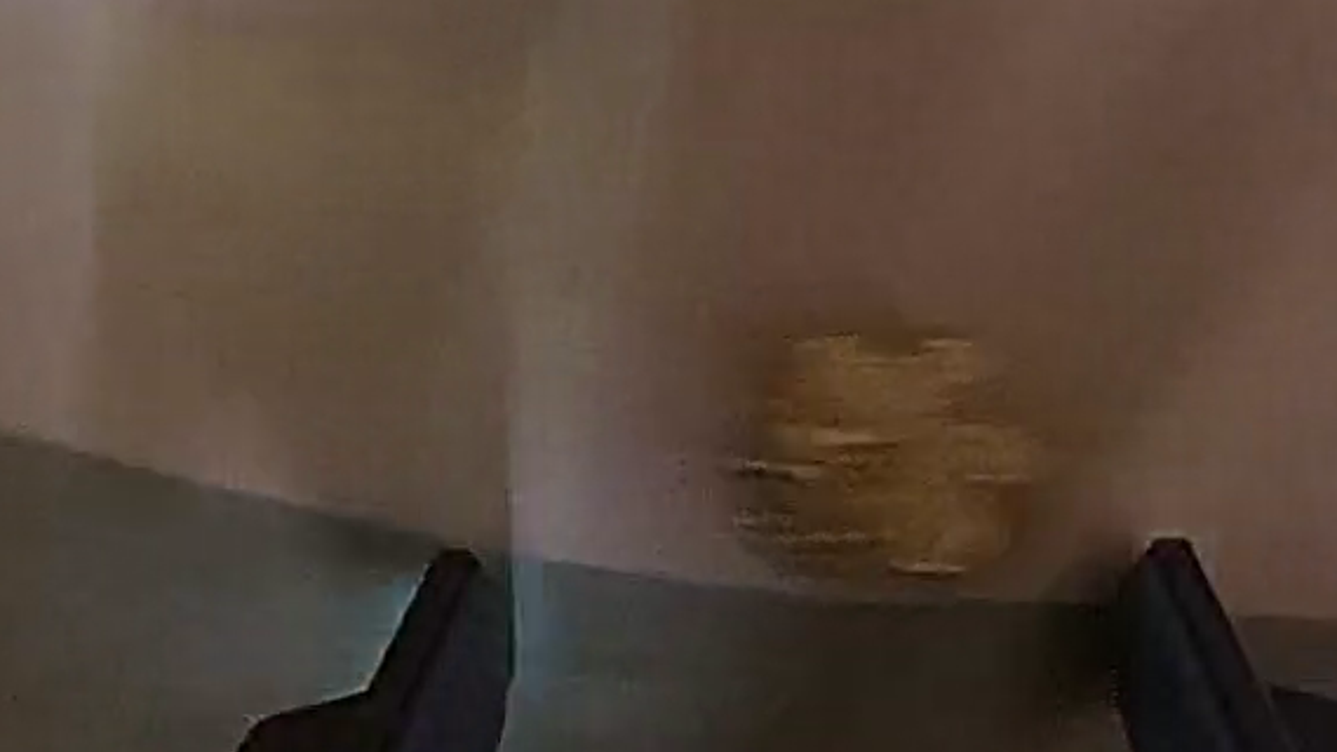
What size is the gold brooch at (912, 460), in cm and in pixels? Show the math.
True span ≈ 2.8 cm
Endpoints: (737, 453), (1049, 467)
Span in the image = √((1049 − 737)² + (467 − 453)²) = 312 px
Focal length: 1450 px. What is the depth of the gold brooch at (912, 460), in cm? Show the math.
Depth = focal length × true span ÷ span in the image = 1450 × 2.8 ÷ 312 = 13.0 cm
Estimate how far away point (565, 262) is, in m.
0.130
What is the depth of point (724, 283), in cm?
13.0
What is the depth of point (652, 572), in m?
0.124
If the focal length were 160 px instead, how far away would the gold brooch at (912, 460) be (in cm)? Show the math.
Depth = focal length × true span ÷ span in the image = 160 × 2.8 ÷ 312 = 1.4 cm
